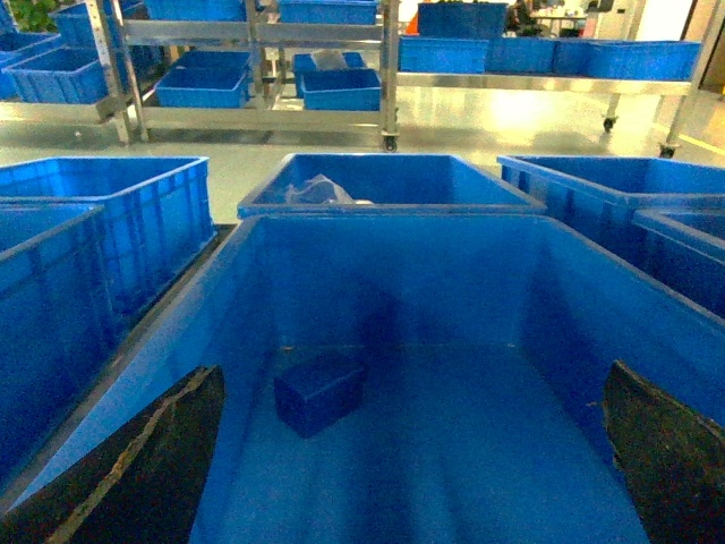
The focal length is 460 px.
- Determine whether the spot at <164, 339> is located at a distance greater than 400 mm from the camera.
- No.
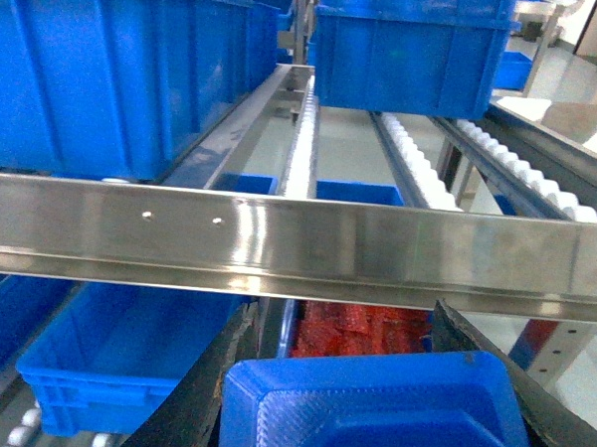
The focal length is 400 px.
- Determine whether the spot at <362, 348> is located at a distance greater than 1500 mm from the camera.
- No.
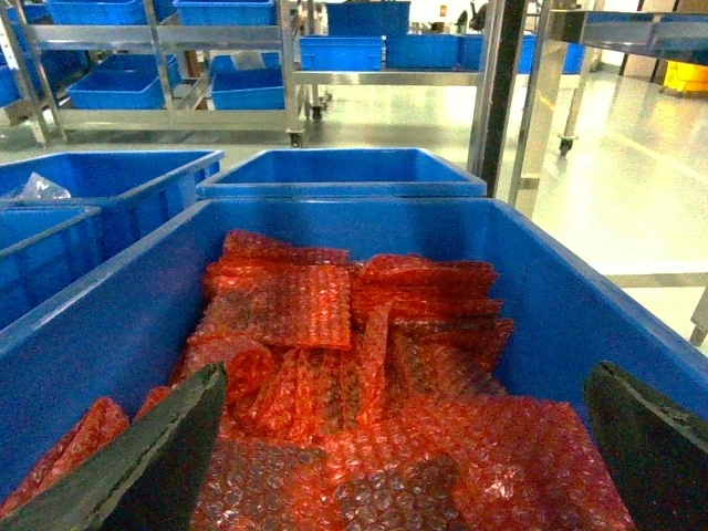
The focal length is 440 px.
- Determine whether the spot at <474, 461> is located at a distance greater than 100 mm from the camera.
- Yes.
